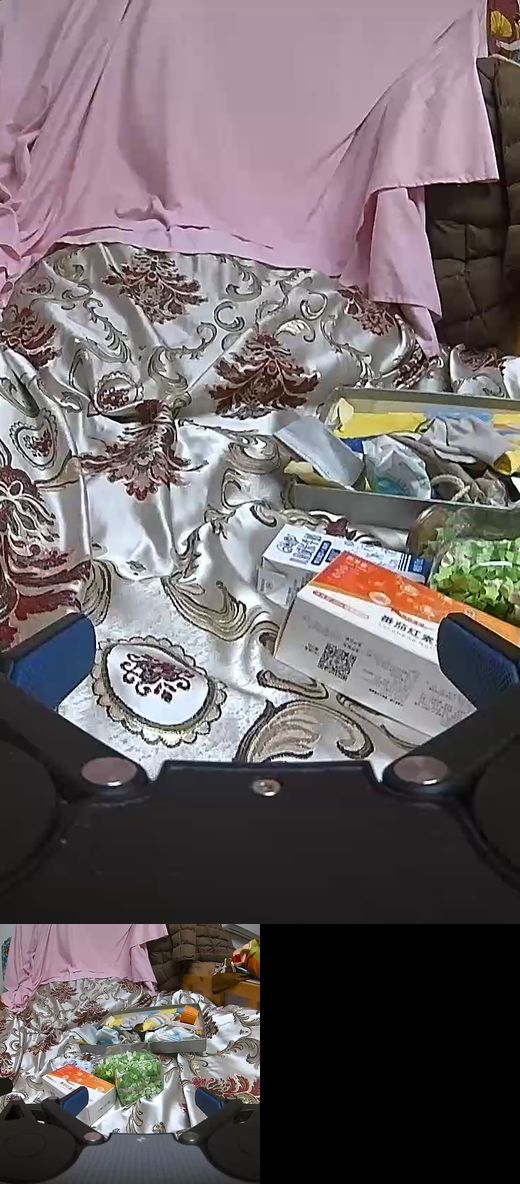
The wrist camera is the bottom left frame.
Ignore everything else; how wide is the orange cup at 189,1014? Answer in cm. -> 4.0 centimeters
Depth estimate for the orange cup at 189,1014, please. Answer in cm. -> 40.8 centimeters
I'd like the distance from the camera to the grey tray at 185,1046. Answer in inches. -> 15.2 inches
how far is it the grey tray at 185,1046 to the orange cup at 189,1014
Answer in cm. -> 8.7 centimeters
